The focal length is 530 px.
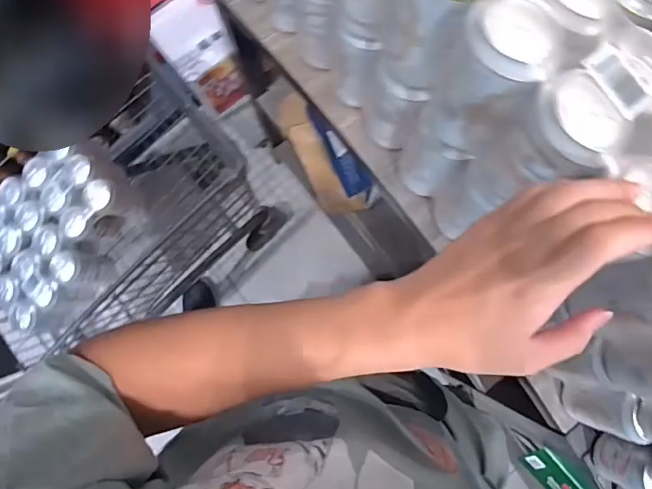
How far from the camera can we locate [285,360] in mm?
302

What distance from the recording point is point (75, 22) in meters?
1.040

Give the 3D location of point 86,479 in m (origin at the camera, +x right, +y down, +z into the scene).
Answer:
(-0.113, 0.104, 0.210)

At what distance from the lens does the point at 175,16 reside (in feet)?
3.760

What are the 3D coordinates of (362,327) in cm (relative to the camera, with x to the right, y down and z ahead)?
(2.1, 4.7, 29.6)

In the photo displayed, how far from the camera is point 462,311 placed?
10.71 inches

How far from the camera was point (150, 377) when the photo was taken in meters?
0.309

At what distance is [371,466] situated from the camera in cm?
30.4

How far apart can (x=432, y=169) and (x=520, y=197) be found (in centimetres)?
24.7

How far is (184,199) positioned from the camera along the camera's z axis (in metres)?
1.097

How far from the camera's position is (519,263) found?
263 mm

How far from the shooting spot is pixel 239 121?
1.433 meters

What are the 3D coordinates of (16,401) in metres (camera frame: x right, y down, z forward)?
(-0.177, 0.082, 0.254)
